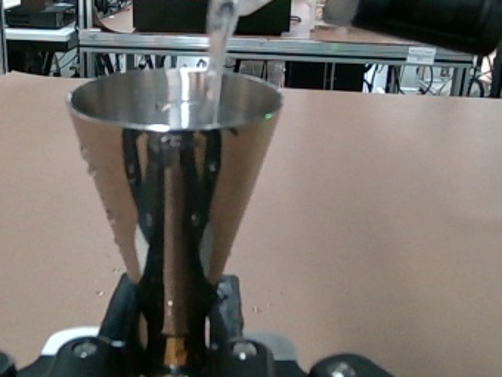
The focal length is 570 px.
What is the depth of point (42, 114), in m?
0.93
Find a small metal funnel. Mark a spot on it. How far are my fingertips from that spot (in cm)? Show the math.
Where the fingertips would meet: at (178, 327), depth ≈ 16.4 cm
Small metal funnel: at (174, 167), depth ≈ 10.4 cm
Forward = object depth - fingertip depth = 10.4 - 16.4 = -6.0 cm
Right of the fingertips ≈ 0.3 cm
Down from the fingertips ≈ -5.2 cm
Straight-line distance = √(forward² + right² + down²) = √((-6.0)² + 0.3² + (-5.2)²) = 7.9 cm
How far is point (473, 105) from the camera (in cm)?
106.9
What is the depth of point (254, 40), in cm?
170.4
